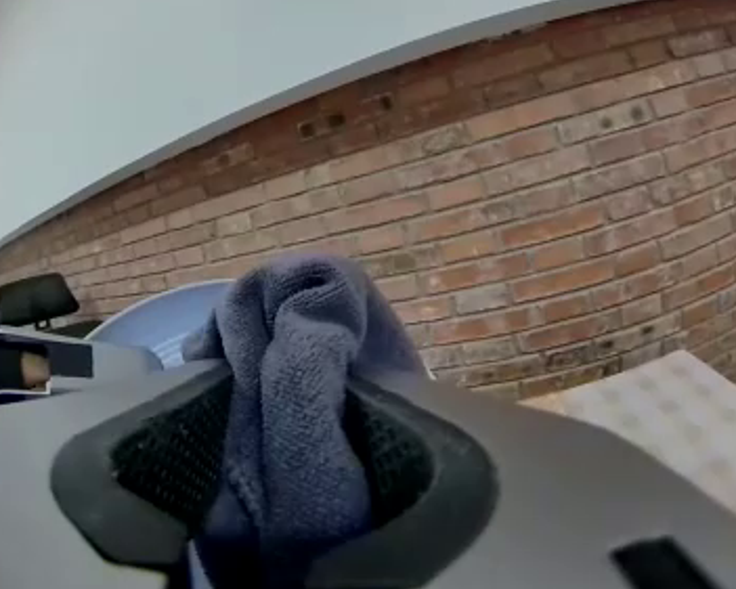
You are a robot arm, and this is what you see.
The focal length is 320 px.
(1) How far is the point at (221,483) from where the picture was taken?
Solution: The point at (221,483) has a depth from the camera of 9.9 centimeters.
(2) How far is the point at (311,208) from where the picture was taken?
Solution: The point at (311,208) has a depth from the camera of 73.4 centimeters.
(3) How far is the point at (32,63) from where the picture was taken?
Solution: The point at (32,63) has a depth from the camera of 58.0 centimeters.
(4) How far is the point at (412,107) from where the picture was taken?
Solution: The point at (412,107) has a depth from the camera of 63.0 centimeters.
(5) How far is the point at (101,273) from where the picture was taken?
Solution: The point at (101,273) has a depth from the camera of 97.1 centimeters.
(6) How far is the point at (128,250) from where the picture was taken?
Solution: The point at (128,250) has a depth from the camera of 90.4 centimeters.
